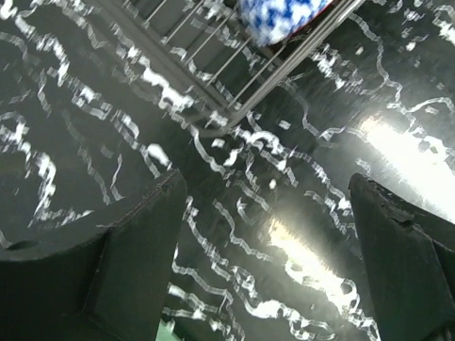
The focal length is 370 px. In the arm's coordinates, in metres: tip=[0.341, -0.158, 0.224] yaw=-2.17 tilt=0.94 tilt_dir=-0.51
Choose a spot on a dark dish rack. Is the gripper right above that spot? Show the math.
Dark dish rack: at (181, 21)
Spot straight below the gripper: (296, 165)
Offset right in the image ~ -0.120 m
Offset up in the image ~ 0.147 m
Image right, in the arm's axes = (cos(yaw), sin(yaw)) = (cos(-2.17), sin(-2.17)) = (-0.564, -0.826)
Image up, in the arm's axes = (-sin(yaw), cos(yaw)) = (0.826, -0.564)
Move = offset right * image right + offset up * image up = -0.120 * (-0.564, -0.826) + 0.147 * (0.826, -0.564) = (0.189, 0.016) m
New position = tip + move = (0.341, -0.158) + (0.189, 0.016) = (0.530, -0.142) m
Distance to move = sqrt(0.189**2 + 0.016**2) = 0.190 m
Lined up (within 0.02 m)? 0.190 >= 0.02, so no
